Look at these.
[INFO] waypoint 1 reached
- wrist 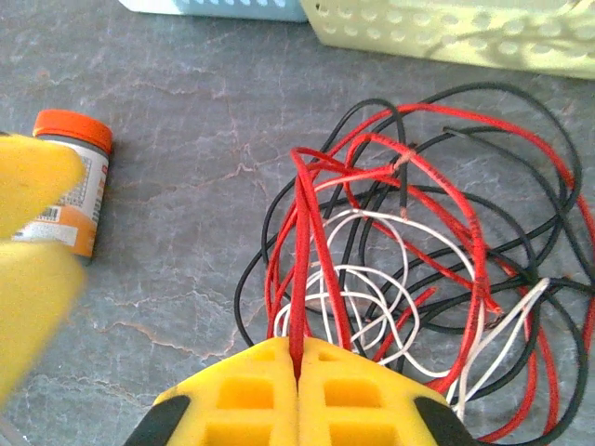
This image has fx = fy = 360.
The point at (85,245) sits 263 mm from the camera.
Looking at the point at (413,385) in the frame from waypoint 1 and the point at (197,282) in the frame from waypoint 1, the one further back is the point at (197,282) in the frame from waypoint 1.
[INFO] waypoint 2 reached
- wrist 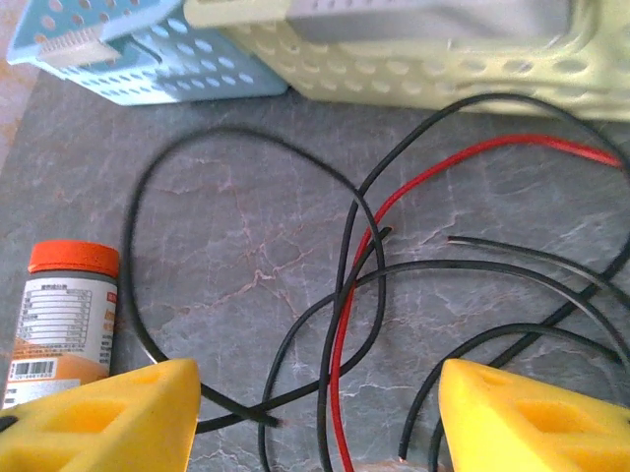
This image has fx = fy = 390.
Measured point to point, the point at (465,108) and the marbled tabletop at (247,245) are 131 mm apart.
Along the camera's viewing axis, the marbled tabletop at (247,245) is 218 mm out.
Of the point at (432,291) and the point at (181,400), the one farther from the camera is the point at (432,291).
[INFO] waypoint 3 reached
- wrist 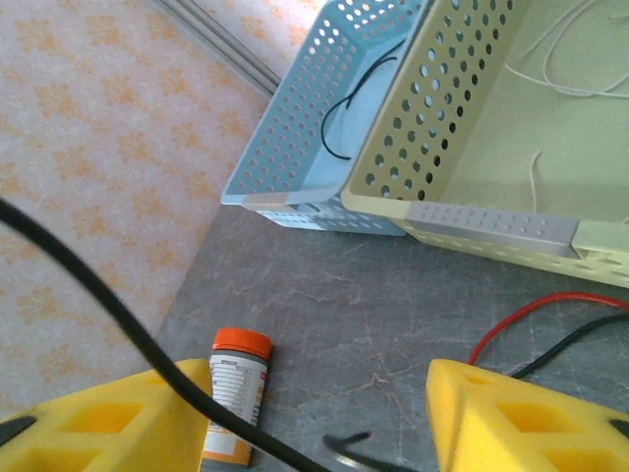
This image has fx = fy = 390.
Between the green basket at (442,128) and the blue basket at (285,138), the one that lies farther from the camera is the blue basket.
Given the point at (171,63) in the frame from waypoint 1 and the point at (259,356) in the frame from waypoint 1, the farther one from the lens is the point at (171,63) in the frame from waypoint 1.
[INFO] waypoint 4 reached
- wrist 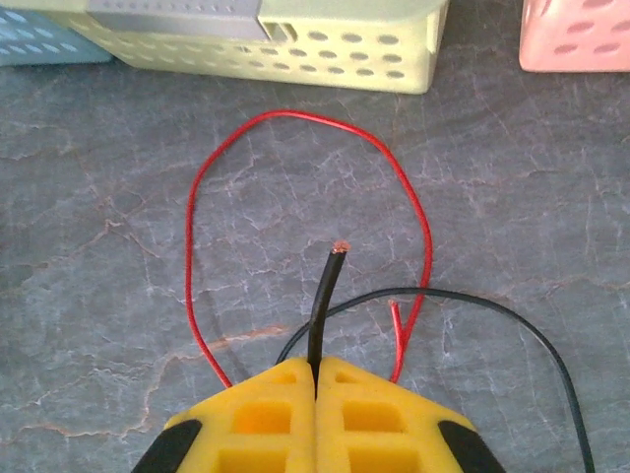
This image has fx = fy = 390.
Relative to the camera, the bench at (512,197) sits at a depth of 181 mm.
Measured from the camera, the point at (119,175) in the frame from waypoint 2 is 312 mm away.
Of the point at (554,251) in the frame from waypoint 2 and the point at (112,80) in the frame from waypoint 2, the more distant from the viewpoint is the point at (112,80) in the frame from waypoint 2.
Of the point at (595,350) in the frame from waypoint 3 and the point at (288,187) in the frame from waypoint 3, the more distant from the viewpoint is the point at (288,187) in the frame from waypoint 3.
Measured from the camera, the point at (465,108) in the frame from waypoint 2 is 165 mm away.
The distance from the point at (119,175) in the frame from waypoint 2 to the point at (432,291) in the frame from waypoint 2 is 269 mm.
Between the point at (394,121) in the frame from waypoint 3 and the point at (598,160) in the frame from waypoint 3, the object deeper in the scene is the point at (394,121) in the frame from waypoint 3.
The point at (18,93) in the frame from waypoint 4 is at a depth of 279 mm.
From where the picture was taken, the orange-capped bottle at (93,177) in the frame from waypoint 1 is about 269 mm away.
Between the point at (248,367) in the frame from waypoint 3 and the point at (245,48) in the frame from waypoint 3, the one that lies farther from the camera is the point at (245,48) in the frame from waypoint 3.
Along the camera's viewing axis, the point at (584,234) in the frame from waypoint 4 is 171 mm out.
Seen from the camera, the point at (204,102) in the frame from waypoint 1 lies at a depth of 279 mm.
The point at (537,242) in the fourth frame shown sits 176 mm from the camera.
